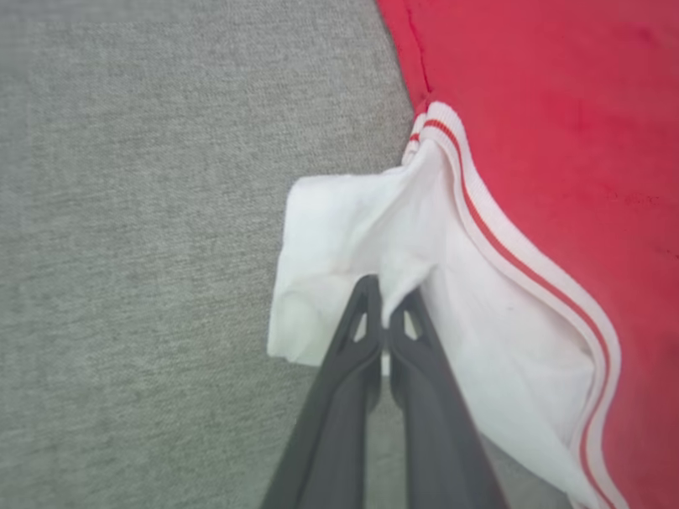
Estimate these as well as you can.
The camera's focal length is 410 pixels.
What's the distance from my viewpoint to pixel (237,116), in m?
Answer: It's about 0.152 metres away.
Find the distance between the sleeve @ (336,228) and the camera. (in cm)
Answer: It's roughly 13.2 centimetres from the lens.
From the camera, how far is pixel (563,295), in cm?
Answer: Roughly 14.0 centimetres from the viewpoint.
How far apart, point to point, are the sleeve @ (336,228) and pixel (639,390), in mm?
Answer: About 129 millimetres, straight-line.
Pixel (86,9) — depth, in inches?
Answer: Looks like 6.3 inches.
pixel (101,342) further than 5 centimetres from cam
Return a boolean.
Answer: True
